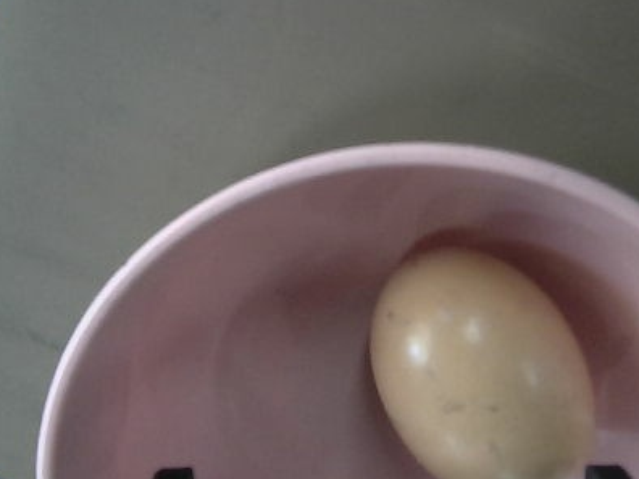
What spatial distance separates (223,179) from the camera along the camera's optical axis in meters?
0.17

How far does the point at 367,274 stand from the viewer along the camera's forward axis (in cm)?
16.5

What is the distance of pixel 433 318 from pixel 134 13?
0.308 ft

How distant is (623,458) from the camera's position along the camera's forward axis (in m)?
0.16

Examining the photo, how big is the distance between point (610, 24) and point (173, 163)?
10.3 cm

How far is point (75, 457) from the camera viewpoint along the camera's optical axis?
0.14 metres

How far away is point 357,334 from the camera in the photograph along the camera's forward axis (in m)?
0.17

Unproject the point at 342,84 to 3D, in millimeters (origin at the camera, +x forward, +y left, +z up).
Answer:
(166, -5, 35)

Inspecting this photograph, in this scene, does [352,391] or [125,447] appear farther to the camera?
[352,391]

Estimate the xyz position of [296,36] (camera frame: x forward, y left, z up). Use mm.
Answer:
(165, 5, 45)

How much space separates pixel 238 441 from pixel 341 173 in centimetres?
8.4

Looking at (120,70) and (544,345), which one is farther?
(120,70)

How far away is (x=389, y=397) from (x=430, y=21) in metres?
0.08

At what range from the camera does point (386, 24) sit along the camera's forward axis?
6.41 inches

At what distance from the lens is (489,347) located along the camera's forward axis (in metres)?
0.15

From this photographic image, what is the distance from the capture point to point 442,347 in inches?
5.86

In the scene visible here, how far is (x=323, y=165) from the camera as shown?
4.50 inches

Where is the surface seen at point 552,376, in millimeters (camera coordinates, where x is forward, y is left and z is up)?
(148, -46, -27)

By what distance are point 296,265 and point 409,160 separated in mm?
51

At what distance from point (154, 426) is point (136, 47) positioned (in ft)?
0.28
